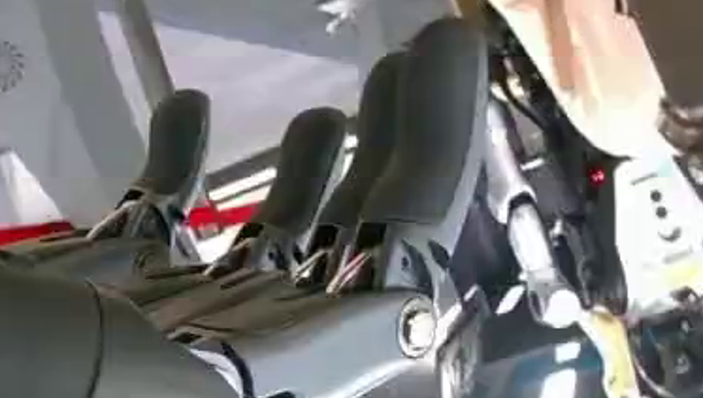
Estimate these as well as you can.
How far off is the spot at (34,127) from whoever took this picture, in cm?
150.1 cm
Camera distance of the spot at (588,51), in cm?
96.5 cm
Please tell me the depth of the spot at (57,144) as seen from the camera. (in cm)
149.4 cm
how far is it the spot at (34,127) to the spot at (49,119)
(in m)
0.037 m
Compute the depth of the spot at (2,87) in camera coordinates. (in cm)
150.2 cm
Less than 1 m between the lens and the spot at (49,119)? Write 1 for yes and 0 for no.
0
